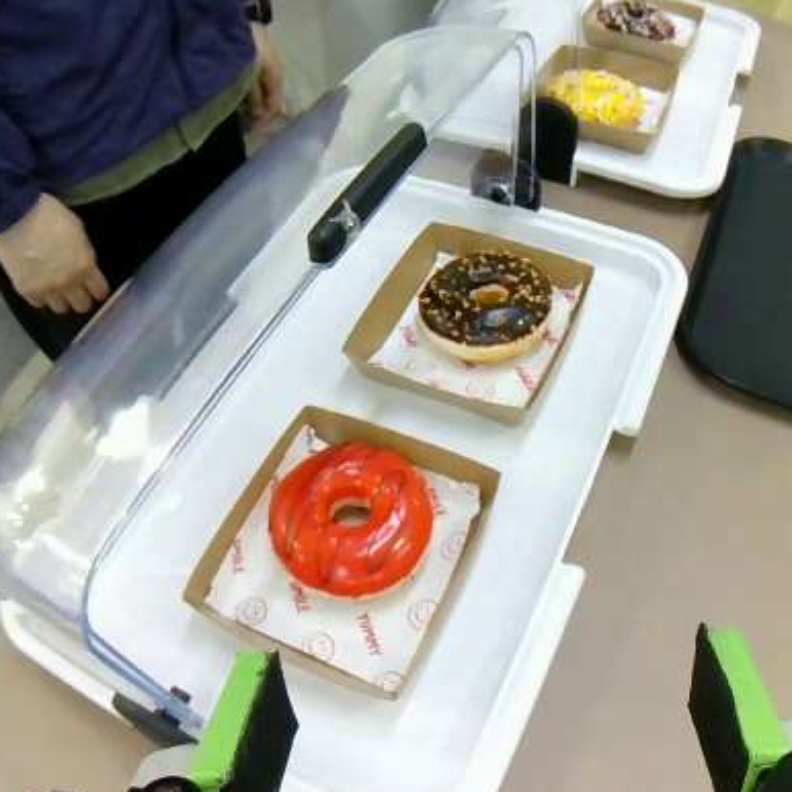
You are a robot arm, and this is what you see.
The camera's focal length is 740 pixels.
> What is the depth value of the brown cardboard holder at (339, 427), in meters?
The brown cardboard holder at (339, 427) has a depth from the camera of 0.45 meters.
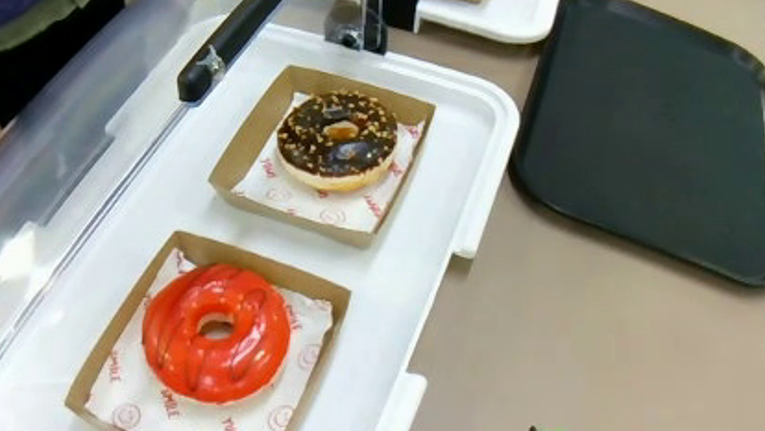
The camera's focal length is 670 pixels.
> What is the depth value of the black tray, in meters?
The black tray has a depth from the camera of 0.54 meters.
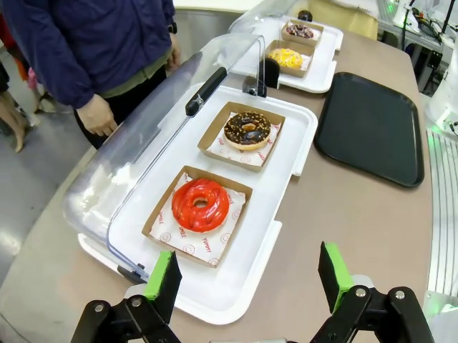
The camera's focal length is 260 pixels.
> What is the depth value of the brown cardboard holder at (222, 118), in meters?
The brown cardboard holder at (222, 118) has a depth from the camera of 0.53 meters.
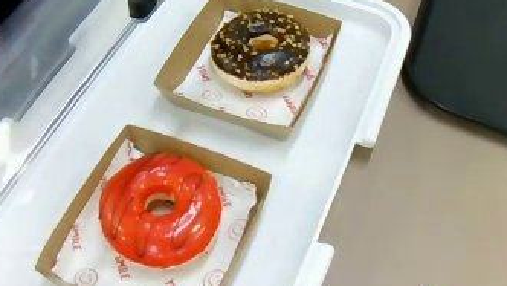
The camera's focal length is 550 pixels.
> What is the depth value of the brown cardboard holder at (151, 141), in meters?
The brown cardboard holder at (151, 141) has a depth from the camera of 0.45 meters.
